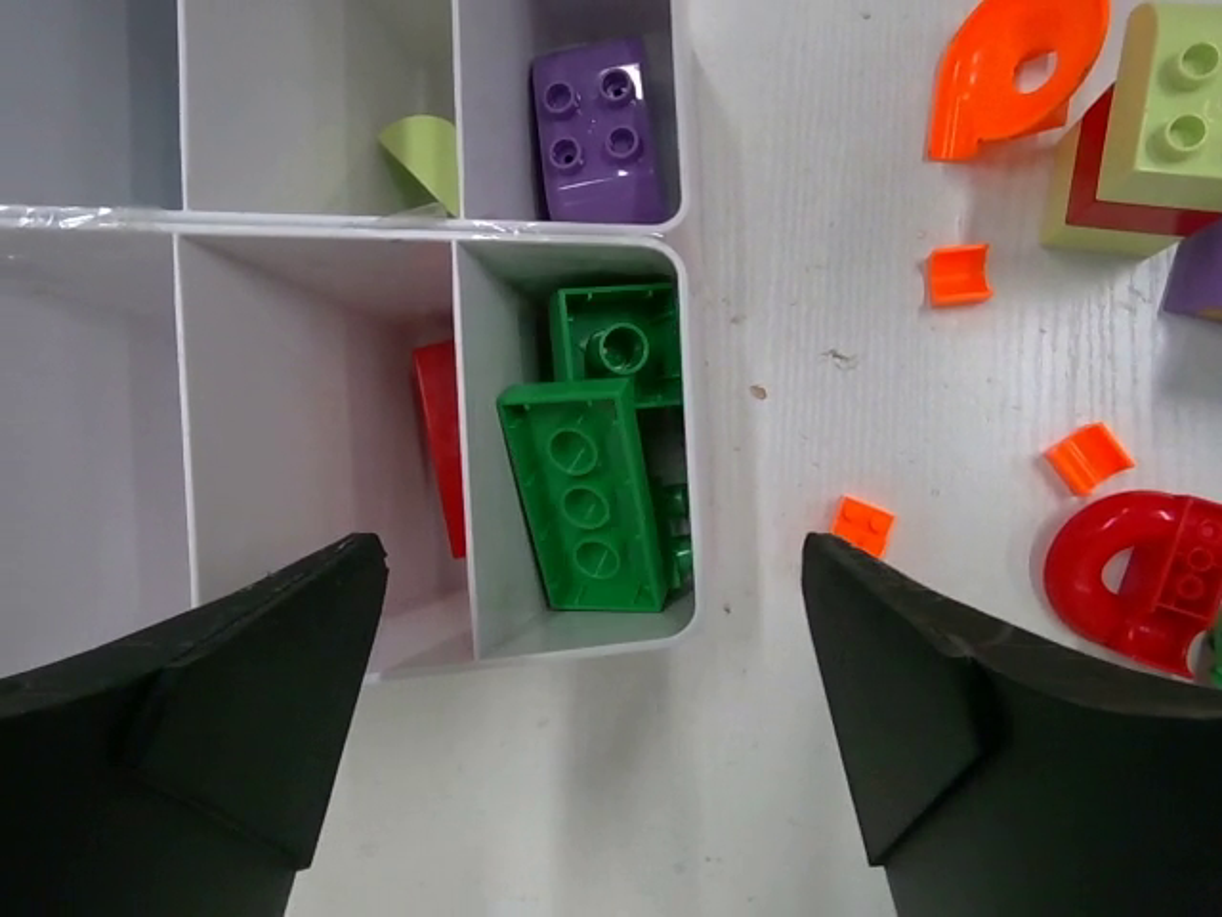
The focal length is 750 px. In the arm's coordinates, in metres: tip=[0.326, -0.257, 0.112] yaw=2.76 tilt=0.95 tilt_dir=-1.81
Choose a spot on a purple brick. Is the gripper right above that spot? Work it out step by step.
Purple brick: at (592, 113)
Where the gripper would land: (629, 540)
Offset right in the image ≈ -0.010 m
Offset up in the image ≈ 0.117 m
Image right, in the arm's axes = (cos(yaw), sin(yaw)) = (cos(2.76), sin(2.76)) = (-0.928, 0.372)
Image up, in the arm's axes = (-sin(yaw), cos(yaw)) = (-0.372, -0.928)
Move = offset right * image right + offset up * image up = -0.010 * (-0.928, 0.372) + 0.117 * (-0.372, -0.928) = (-0.034, -0.112) m
Target = tip + move = (0.326, -0.257) + (-0.034, -0.112) = (0.292, -0.369) m
Distance to move = sqrt((-0.034)^2 + (-0.112)^2) = 0.117 m
Lined up (within 0.02 m)? 0.117 >= 0.02, so no
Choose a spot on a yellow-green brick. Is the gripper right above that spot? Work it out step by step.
Yellow-green brick: at (1165, 128)
Where the gripper would land: (629, 540)
Offset right in the image ≈ 0.124 m
Offset up in the image ≈ 0.091 m
Image right, in the arm's axes = (cos(yaw), sin(yaw)) = (cos(2.76), sin(2.76)) = (-0.928, 0.372)
Image up, in the arm's axes = (-sin(yaw), cos(yaw)) = (-0.372, -0.928)
Move = offset right * image right + offset up * image up = 0.124 * (-0.928, 0.372) + 0.091 * (-0.372, -0.928) = (-0.149, -0.038) m
Target = tip + move = (0.326, -0.257) + (-0.149, -0.038) = (0.177, -0.295) m
Distance to move = sqrt((-0.149)^2 + (-0.038)^2) = 0.154 m
Lined up (within 0.02 m)? 0.154 >= 0.02, so no
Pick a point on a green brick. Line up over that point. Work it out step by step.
Green brick: at (569, 430)
Where the gripper would land: (629, 540)
Offset right in the image ≈ -0.012 m
Offset up in the image ≈ 0.027 m
Image right, in the arm's axes = (cos(yaw), sin(yaw)) = (cos(2.76), sin(2.76)) = (-0.928, 0.372)
Image up, in the arm's axes = (-sin(yaw), cos(yaw)) = (-0.372, -0.928)
Move = offset right * image right + offset up * image up = -0.012 * (-0.928, 0.372) + 0.027 * (-0.372, -0.928) = (0.001, -0.030) m
Target = tip + move = (0.326, -0.257) + (0.001, -0.030) = (0.327, -0.287) m
Distance to move = sqrt(0.001^2 + (-0.030)^2) = 0.030 m
Lined up before the move (within 0.02 m)? 0.030 >= 0.02, so no
